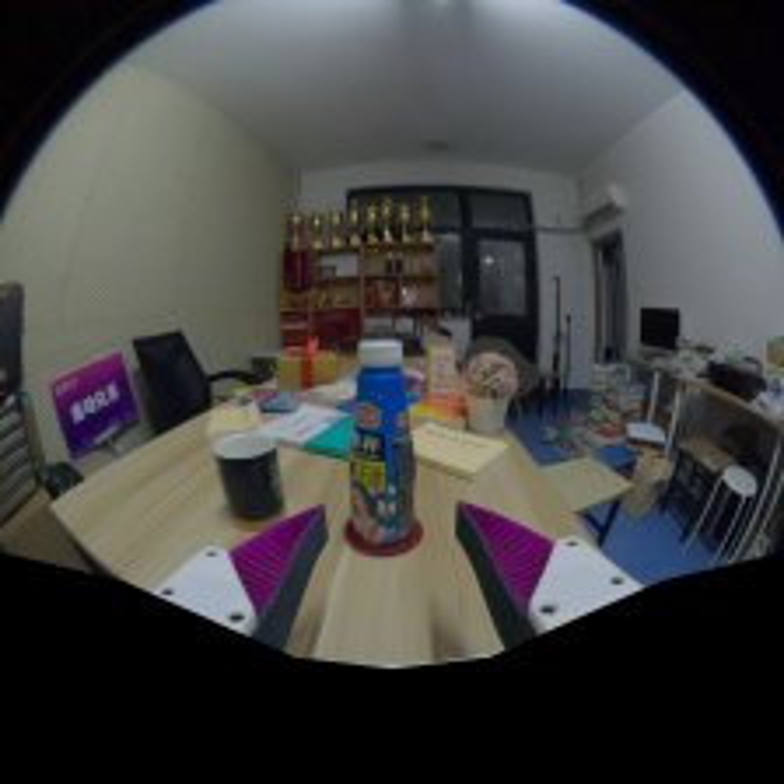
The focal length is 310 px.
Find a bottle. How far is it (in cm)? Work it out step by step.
Position in the image: (383, 446)
Endpoints: (355, 444), (411, 444)
Apparent span = 411 - 355 = 56 px
Actual span ~ 5.3 cm
Depth = focal length * actual span / apparent span = 310 * 5.3 / 56 = 29.3 cm
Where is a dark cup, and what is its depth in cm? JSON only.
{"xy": [250, 470], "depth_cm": 30.4}
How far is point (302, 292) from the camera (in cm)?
334.2
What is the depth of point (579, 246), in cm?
314.4
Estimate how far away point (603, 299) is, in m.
3.123
